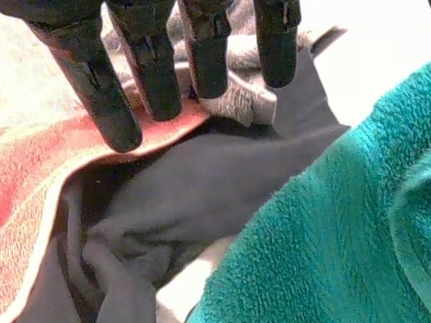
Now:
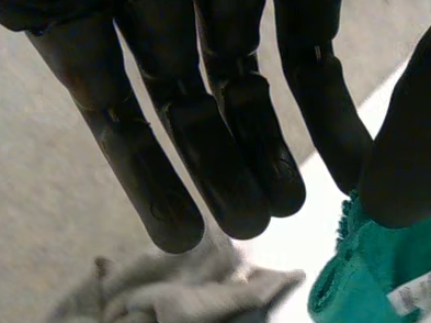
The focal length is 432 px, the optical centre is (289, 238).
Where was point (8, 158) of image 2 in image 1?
out of view
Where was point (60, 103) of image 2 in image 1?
out of view
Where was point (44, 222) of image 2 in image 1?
out of view
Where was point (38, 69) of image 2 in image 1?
out of view
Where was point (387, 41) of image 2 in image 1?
out of view
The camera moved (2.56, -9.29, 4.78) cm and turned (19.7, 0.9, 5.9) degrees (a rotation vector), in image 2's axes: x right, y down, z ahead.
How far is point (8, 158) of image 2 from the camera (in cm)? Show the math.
In image 1: out of view, so can't triangulate
Depth ≈ 54.1 cm
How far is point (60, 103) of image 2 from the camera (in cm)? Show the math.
In image 1: out of view, so can't triangulate
Depth ≈ 56.1 cm
